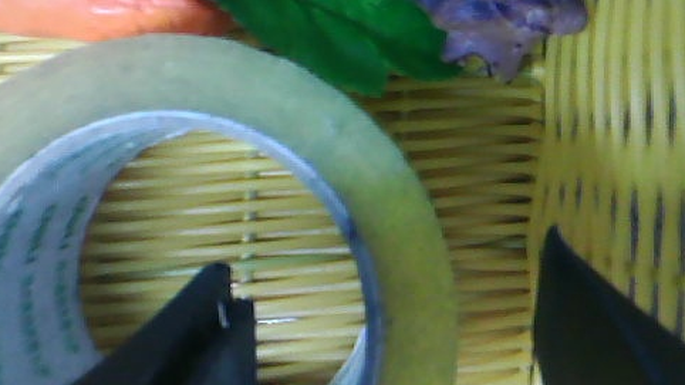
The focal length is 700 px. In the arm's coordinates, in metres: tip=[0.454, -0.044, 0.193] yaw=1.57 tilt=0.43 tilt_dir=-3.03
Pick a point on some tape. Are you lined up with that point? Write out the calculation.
Tape: at (410, 263)
Spot straight below the gripper: (397, 294)
Error right in the picture: about 0.003 m
Error up in the picture: about 0.005 m
Picture right, in the arm's axes = (cos(yaw), sin(yaw)) = (cos(1.57), sin(1.57)) = (0.001, 1.000)
Picture up, in the arm's axes = (-sin(yaw), cos(yaw)) = (-1.000, 0.001)
Move = error right * picture right + error up * picture up = 0.003 * (0.001, 1.000) + 0.005 * (-1.000, 0.001) = (-0.005, 0.003) m
New position = tip + move = (0.454, -0.044) + (-0.005, 0.003) = (0.449, -0.041) m
Distance to move = sqrt((-0.005)^2 + 0.003^2) = 0.006 m
Lined up (within 0.02 m)? 0.006 < 0.02, so yes
